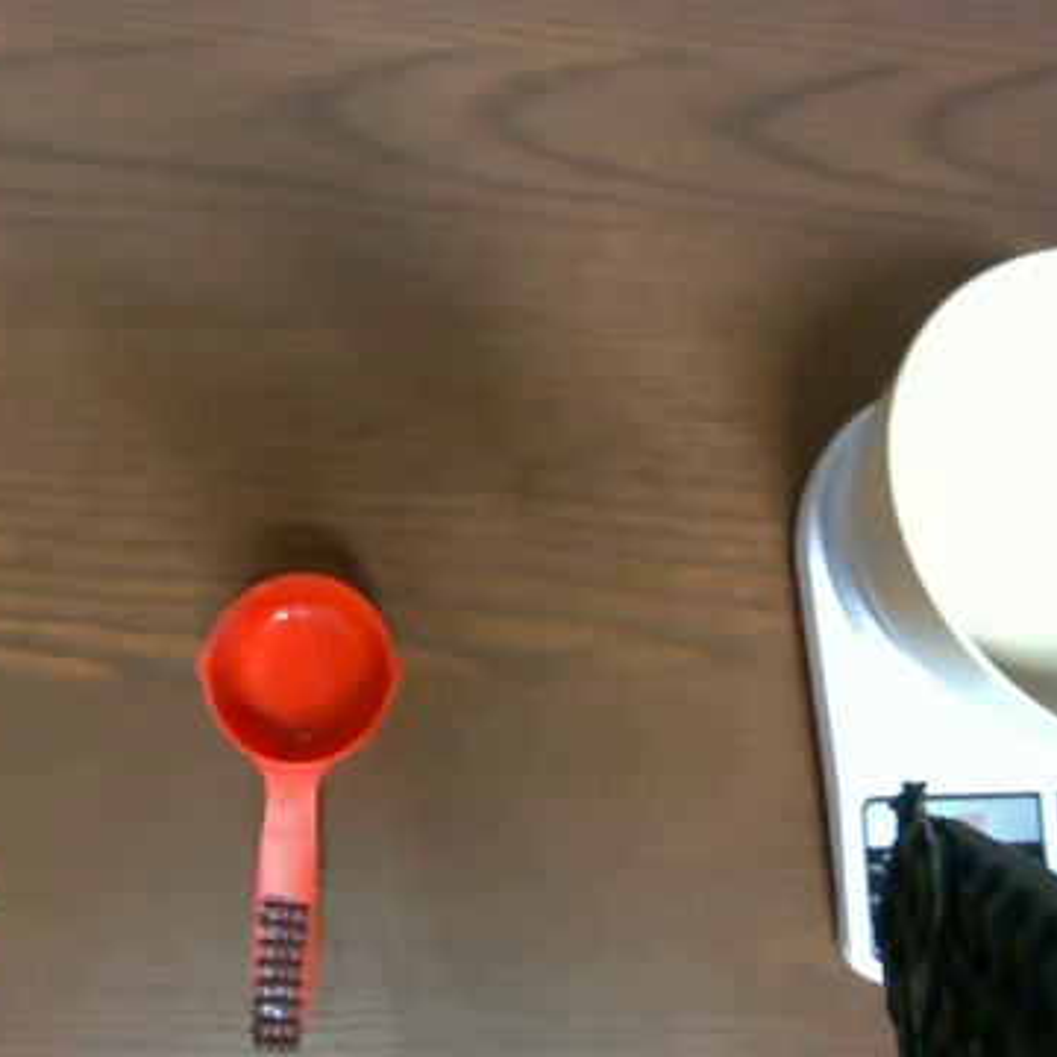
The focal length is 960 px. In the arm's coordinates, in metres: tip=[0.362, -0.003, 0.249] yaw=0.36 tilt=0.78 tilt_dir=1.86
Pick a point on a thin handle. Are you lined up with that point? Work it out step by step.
Thin handle: at (289, 838)
Where the gripper would land if it went straight down: (378, 854)
Offset right in the image ≈ -0.030 m
Offset up in the image ≈ 0.005 m
Image right, in the arm's axes = (cos(yaw), sin(yaw)) = (cos(0.36), sin(0.36)) = (0.936, 0.352)
Image up, in the arm's axes = (-sin(yaw), cos(yaw)) = (-0.352, 0.936)
Move = offset right * image right + offset up * image up = -0.030 * (0.936, 0.352) + 0.005 * (-0.352, 0.936) = (-0.030, -0.006) m
Goal = tip + move = (0.362, -0.003) + (-0.030, -0.006) = (0.332, -0.009) m
Distance to move = sqrt((-0.030)^2 + (-0.006)^2) = 0.031 m
Lined up (within 0.02 m)? 0.031 >= 0.02, so no
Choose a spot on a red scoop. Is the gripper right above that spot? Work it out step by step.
Red scoop: at (300, 673)
Where the gripper would land if it went straight down: (378, 854)
Offset right in the image ≈ -0.030 m
Offset up in the image ≈ 0.060 m
Image right, in the arm's axes = (cos(yaw), sin(yaw)) = (cos(0.36), sin(0.36)) = (0.936, 0.352)
Image up, in the arm's axes = (-sin(yaw), cos(yaw)) = (-0.352, 0.936)
Move = offset right * image right + offset up * image up = -0.030 * (0.936, 0.352) + 0.060 * (-0.352, 0.936) = (-0.049, 0.046) m
Goal = tip + move = (0.362, -0.003) + (-0.049, 0.046) = (0.313, 0.043) m
Distance to move = sqrt((-0.049)^2 + 0.046^2) = 0.067 m
Lined up (within 0.02 m)? 0.067 >= 0.02, so no
